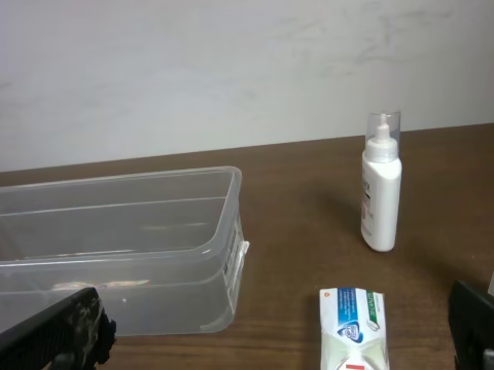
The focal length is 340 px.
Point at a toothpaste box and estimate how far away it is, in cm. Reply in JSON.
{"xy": [352, 312], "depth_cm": 24.7}
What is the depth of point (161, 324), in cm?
28.4
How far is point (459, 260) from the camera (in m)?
0.320
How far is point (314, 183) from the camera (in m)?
0.482
